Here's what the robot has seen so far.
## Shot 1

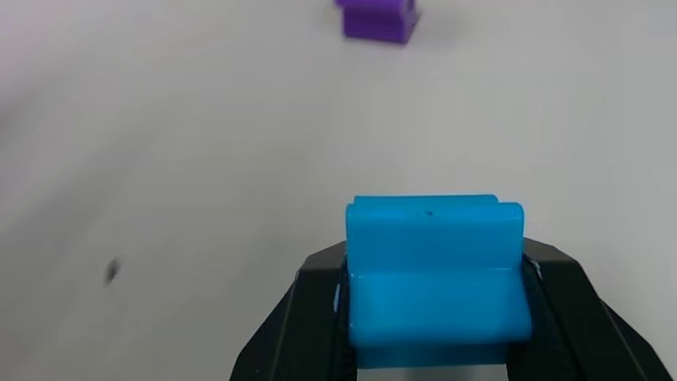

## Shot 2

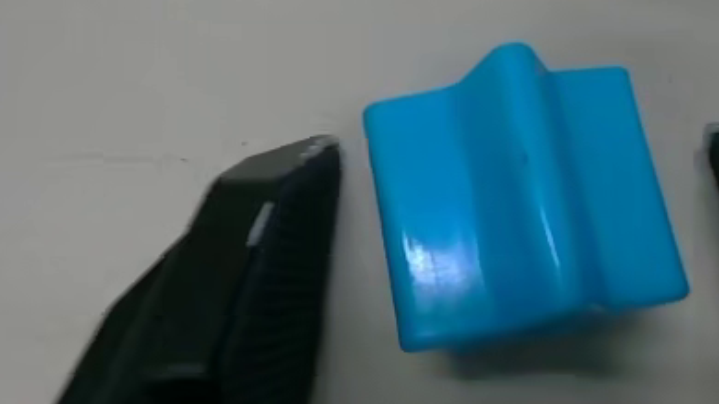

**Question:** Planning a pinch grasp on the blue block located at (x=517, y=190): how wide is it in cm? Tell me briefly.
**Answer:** About 3.3 centimetres.

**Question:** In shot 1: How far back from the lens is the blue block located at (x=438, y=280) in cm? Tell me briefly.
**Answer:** Estimated at 7.7 centimetres.

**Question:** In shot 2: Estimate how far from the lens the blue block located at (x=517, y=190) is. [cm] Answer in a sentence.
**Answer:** I'd say 8.0 centimetres.

